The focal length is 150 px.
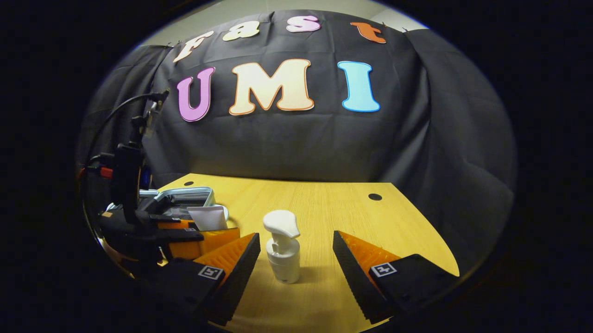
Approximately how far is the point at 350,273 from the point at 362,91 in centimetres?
66.6

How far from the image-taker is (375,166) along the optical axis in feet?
1.930

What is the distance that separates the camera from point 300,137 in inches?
22.45

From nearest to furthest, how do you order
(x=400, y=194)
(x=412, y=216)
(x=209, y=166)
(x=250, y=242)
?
1. (x=250, y=242)
2. (x=412, y=216)
3. (x=400, y=194)
4. (x=209, y=166)

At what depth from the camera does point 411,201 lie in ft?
2.088

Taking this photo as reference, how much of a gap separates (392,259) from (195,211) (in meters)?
0.238

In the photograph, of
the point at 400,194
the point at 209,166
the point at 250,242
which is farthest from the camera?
the point at 209,166

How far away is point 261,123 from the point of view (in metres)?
0.563

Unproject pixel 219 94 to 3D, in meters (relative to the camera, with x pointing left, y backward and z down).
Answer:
(0.348, -0.517, -0.392)

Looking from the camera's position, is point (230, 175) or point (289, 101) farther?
point (230, 175)

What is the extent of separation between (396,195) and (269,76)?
764mm

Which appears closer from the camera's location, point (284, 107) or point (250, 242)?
point (250, 242)

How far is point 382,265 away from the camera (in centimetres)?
6.6

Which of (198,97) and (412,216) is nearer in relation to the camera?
(412,216)

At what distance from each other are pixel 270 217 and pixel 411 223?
0.416m

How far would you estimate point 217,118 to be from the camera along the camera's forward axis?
1.828ft

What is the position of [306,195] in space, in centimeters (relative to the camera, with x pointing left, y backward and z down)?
(-3.8, -51.6, 10.2)

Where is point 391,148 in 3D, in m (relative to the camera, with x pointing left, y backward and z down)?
(-0.428, -0.555, -0.114)

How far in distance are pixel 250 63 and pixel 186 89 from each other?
1.220 ft

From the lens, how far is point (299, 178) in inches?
25.10

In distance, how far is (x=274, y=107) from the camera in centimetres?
53.7

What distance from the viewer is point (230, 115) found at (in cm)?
55.3

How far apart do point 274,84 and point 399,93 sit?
0.569m
